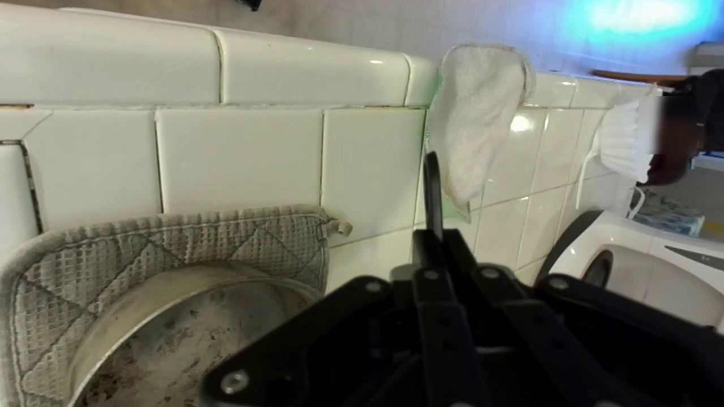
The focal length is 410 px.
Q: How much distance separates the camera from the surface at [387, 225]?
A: 373mm
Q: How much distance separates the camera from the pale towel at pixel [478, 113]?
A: 390mm
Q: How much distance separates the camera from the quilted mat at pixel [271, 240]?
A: 284mm
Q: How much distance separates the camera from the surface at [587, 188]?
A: 664mm
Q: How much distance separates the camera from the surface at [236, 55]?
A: 243mm
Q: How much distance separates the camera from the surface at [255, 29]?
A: 1203mm
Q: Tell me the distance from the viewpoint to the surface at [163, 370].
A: 256mm
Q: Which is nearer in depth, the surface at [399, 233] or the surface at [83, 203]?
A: the surface at [83, 203]
